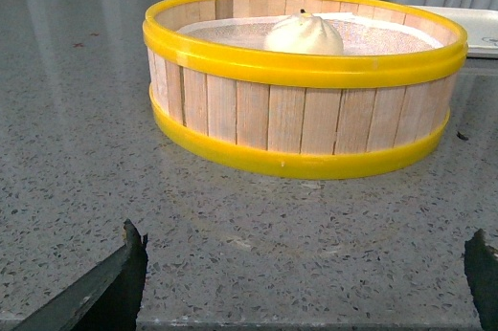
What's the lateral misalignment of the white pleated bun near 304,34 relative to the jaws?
16 millimeters to the right
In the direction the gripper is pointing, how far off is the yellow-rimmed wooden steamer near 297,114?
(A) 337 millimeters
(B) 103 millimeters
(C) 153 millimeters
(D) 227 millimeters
B
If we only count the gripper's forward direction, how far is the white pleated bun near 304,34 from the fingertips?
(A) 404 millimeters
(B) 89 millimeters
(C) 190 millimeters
C
